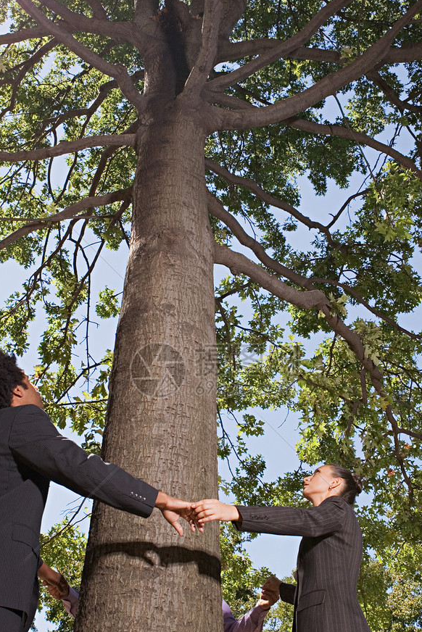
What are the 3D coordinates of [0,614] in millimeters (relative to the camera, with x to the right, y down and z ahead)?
(-691, 977, 1963)

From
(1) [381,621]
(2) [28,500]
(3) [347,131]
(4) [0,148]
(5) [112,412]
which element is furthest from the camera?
(4) [0,148]

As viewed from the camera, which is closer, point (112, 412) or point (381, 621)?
point (112, 412)

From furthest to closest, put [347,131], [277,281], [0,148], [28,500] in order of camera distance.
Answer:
1. [0,148]
2. [347,131]
3. [277,281]
4. [28,500]

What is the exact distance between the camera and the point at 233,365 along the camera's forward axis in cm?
730

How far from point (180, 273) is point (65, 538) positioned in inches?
180

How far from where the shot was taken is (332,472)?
3511 mm

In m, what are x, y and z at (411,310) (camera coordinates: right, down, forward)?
(2.38, -0.06, 7.40)

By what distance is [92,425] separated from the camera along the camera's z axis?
7.49m

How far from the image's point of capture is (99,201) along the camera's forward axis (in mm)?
5199

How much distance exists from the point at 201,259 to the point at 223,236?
18.6ft

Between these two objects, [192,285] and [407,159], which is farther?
[407,159]

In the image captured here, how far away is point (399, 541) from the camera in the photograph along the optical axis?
6.75m

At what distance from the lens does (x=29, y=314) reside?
7.92m

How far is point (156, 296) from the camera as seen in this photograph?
3.37m

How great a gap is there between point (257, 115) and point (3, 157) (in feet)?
6.33

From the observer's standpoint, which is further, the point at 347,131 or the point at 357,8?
the point at 357,8

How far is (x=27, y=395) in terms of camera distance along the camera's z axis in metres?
2.76

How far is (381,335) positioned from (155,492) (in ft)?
12.6

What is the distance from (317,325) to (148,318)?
4.62m

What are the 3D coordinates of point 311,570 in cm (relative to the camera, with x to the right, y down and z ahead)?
(48, 121, 286)

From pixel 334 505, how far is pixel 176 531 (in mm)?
887

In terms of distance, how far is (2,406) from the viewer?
8.64 feet
